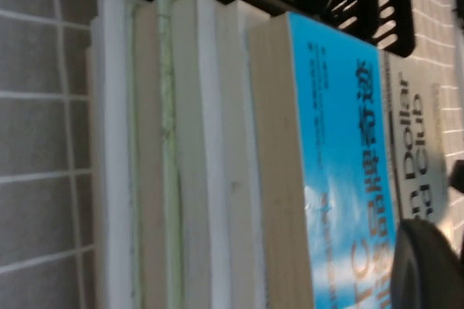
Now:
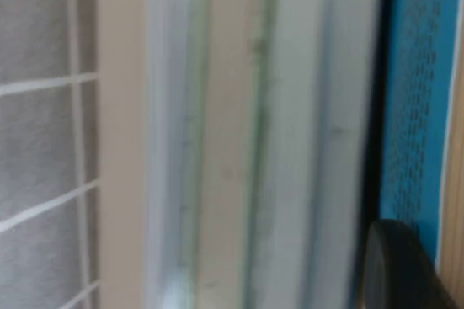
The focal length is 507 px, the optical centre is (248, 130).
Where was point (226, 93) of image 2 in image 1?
[153, 164]
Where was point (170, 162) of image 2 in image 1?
[118, 215]
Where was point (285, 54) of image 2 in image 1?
[187, 133]
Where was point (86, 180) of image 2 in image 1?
[84, 241]
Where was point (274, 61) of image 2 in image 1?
[181, 139]
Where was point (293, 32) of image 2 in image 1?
[189, 118]
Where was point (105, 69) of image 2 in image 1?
[96, 164]
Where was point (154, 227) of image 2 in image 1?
[109, 262]
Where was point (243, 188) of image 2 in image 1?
[169, 229]
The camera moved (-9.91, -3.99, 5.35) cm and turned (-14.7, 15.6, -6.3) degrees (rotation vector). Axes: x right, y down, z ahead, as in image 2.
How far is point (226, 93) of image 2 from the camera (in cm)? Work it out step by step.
Same point in image 1: (153, 164)
Lens distortion: small
Without the rotation = (153, 164) rotated by (14.7, -15.6, 6.3) degrees = (-2, 9)
Disparity in x = -2 - 226 = -228 px
Pixels from centre = -2 - 248 = -250 px
Depth = (focal length * move right - pixels from centre * move ahead) / disparity = (507 * (-9.91) - (-250) * 5.35) / (-228) = (-5024.37 - (-1337.5)) / (-228) = -3686.87 / (-228) = 16.2 cm
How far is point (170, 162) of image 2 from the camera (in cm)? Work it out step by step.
Same point in image 1: (118, 215)
Lens distortion: small
Without the rotation = (118, 215) rotated by (14.7, -15.6, 6.3) degrees = (-46, 61)
Disparity in x = -46 - 170 = -216 px
Pixels from centre = -46 - 248 = -294 px
Depth = (focal length * move right - pixels from centre * move ahead) / disparity = (507 * (-9.91) - (-294) * 5.35) / (-216) = (-5024.37 - (-1572.9)) / (-216) = -3451.47 / (-216) = 16.0 cm
